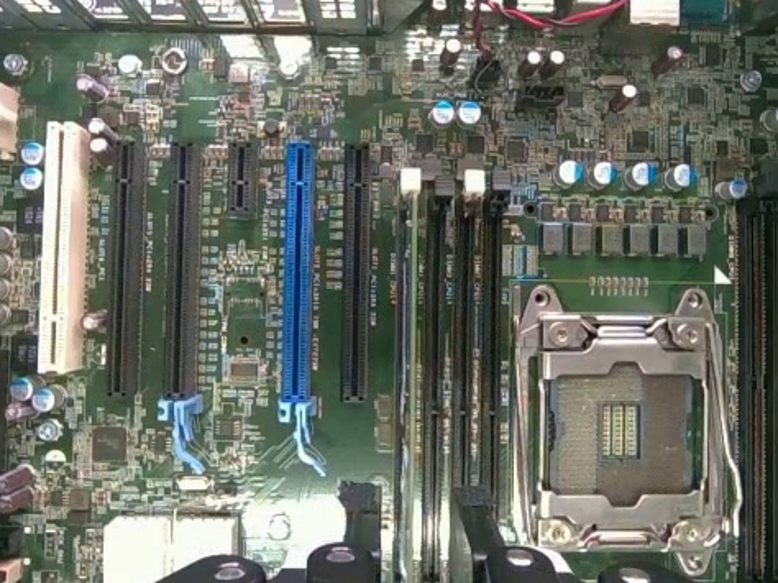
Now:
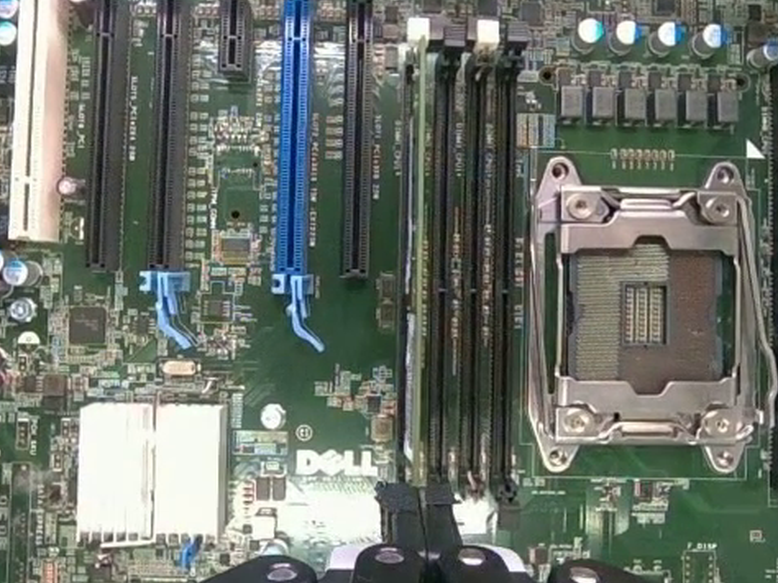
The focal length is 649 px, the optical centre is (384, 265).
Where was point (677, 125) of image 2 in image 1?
[650, 255]
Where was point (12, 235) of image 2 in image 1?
[41, 369]
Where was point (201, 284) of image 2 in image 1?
[213, 406]
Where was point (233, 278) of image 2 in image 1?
[243, 399]
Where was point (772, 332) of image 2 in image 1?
[737, 446]
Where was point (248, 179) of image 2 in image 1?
[255, 308]
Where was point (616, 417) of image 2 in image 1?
[593, 528]
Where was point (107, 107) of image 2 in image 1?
[126, 247]
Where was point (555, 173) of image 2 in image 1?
[538, 299]
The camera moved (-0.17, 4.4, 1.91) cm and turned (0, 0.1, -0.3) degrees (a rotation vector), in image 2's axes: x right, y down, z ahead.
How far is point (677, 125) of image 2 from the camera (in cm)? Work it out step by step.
Same point in image 1: (650, 255)
Lens distortion: small
With the camera's turn undone = (650, 255) rotated by (0, -0.1, 0.3) degrees = (649, 256)
Parallax in y = 256 - 125 = 131 px
Pixels from centre = 256 - 265 = -9 px
Depth = (focal length × move down - pixels from centre × move ahead) / parallax = (649 × 4.4 - (-9) × 1.91) / 131 = (2855.6 - (-17.19)) / 131 = 2872.79 / 131 = 21.9 cm
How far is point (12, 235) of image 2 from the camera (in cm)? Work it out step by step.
Same point in image 1: (41, 369)
Lens distortion: small
With the camera's turn undone = (41, 369) rotated by (0, -0.1, 0.3) degrees = (39, 367)
Parallax in y = 367 - 235 = 132 px
Pixels from centre = 367 - 265 = 102 px
Depth = (focal length × move down - pixels from centre × move ahead) / parallax = (649 × 4.4 - 102 × 1.91) / 132 = (2855.6 - 194.82) / 132 = 2660.78 / 132 = 20.2 cm
